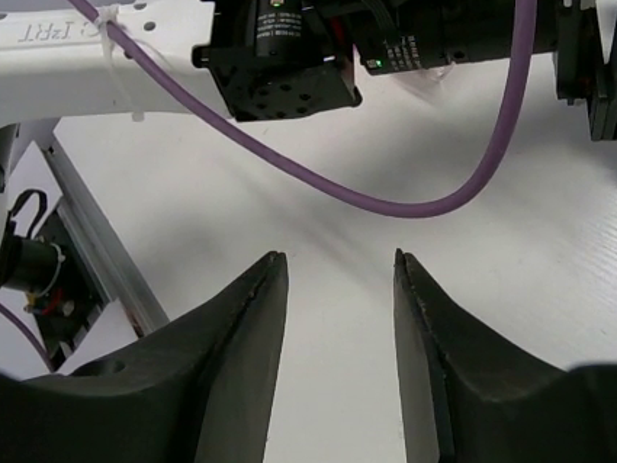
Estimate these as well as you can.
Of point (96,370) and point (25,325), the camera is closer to point (96,370).
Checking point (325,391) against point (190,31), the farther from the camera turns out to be point (325,391).
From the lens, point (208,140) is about 63 cm away.
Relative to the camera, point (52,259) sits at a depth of 70 cm.
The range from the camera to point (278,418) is 45 cm.
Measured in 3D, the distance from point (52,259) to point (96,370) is 68 cm.
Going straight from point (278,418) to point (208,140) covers 32 cm.
